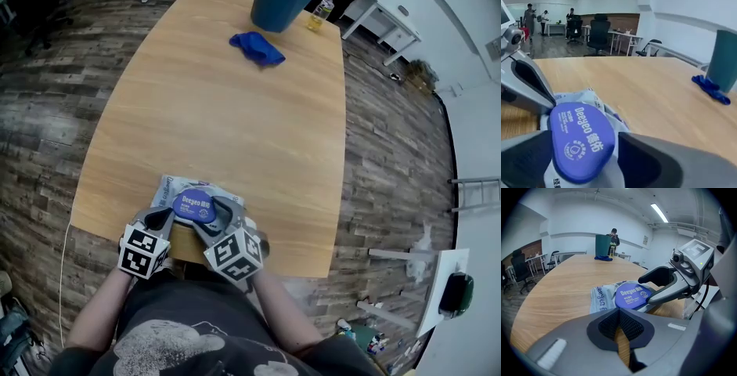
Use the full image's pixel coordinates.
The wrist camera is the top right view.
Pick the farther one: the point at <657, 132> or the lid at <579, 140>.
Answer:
point at <657, 132>
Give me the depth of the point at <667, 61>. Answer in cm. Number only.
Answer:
73.5
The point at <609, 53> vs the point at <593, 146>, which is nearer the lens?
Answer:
point at <593, 146>
